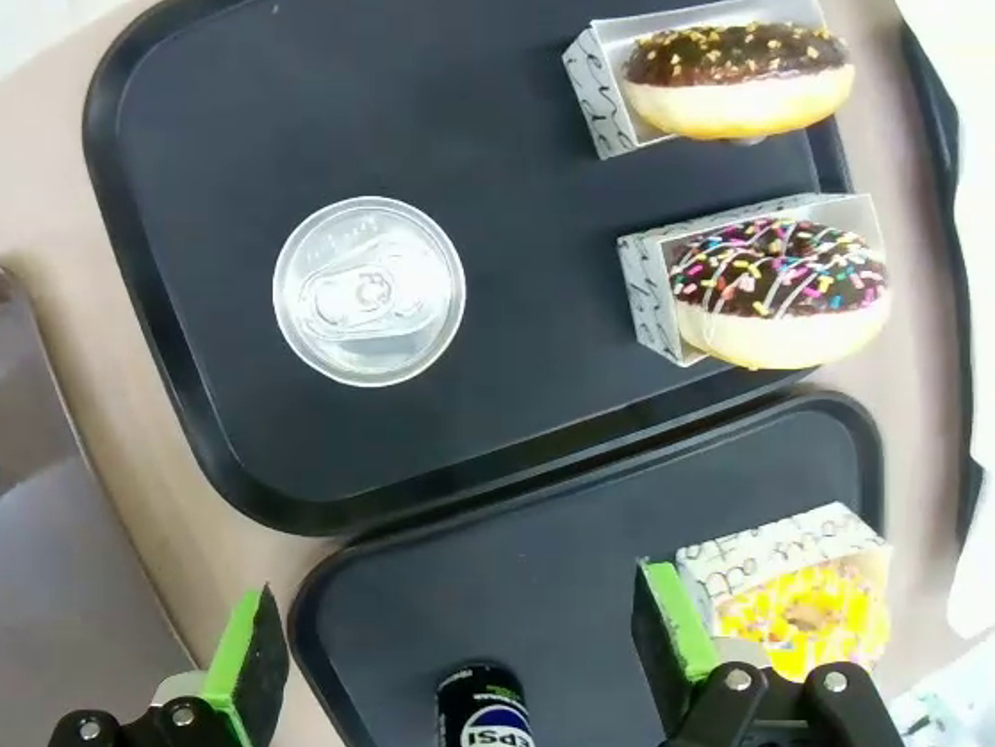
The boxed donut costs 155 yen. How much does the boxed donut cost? The boxed donut costs 155 yen.
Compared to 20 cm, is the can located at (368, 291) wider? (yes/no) No.
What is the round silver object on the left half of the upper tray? It is a drink can seen from above, with its pull tab showing.
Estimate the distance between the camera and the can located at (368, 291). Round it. Approximately 28 cm.
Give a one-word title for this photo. Snacks
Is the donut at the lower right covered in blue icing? No, the icing on that donut is yellow.
